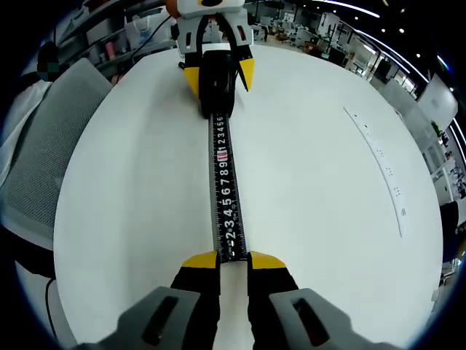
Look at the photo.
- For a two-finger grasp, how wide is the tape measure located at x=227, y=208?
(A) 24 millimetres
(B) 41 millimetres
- A
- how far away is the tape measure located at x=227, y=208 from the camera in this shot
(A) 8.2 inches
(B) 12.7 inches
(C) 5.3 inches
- C
